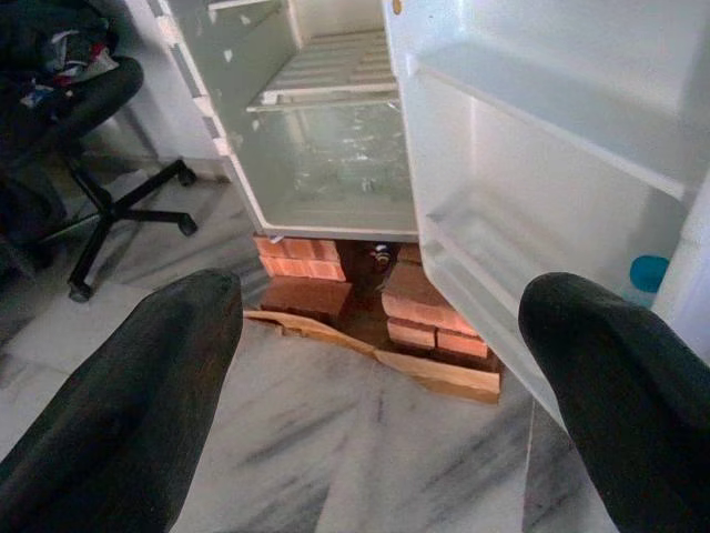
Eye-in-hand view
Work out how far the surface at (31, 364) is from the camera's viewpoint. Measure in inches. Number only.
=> 44.8
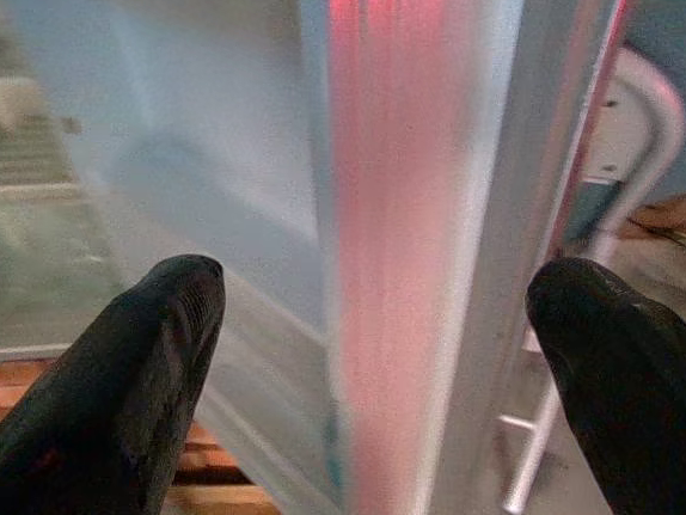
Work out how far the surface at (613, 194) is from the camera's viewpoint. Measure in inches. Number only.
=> 19.9
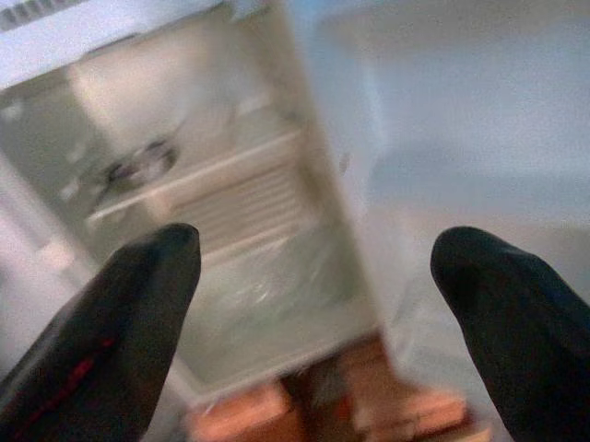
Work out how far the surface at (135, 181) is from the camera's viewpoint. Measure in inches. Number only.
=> 23.3
